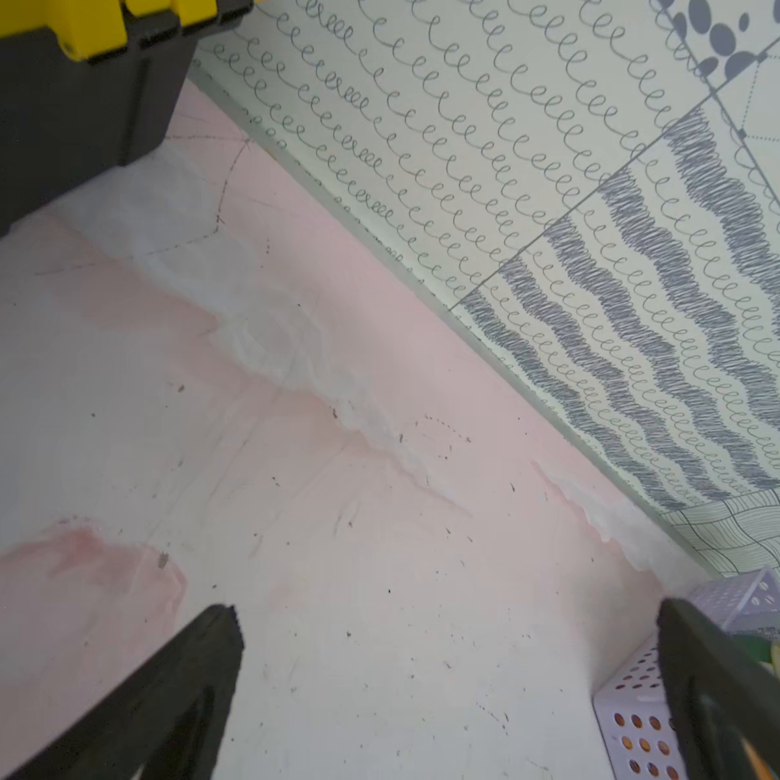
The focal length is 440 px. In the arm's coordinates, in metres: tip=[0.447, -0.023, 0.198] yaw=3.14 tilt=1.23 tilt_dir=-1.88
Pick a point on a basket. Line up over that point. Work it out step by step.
Basket: at (635, 715)
Where the gripper would land: (204, 686)
Offset right in the picture: about 0.308 m
Offset up in the picture: about -0.008 m
Picture right, in the arm's axes = (cos(yaw), sin(yaw)) = (cos(3.14), sin(3.14)) = (-1.000, 0.002)
Picture up, in the arm's axes = (-sin(yaw), cos(yaw)) = (-0.002, -1.000)
Move = offset right * picture right + offset up * picture up = 0.308 * (-1.000, 0.002) + (-0.008) * (-0.002, -1.000) = (-0.308, 0.009) m
Target = tip + move = (0.447, -0.023) + (-0.308, 0.009) = (0.139, -0.014) m
Length of the move = sqrt((-0.308)^2 + 0.009^2) = 0.308 m
Lined up before moving (within 0.02 m)? 0.308 >= 0.02, so no
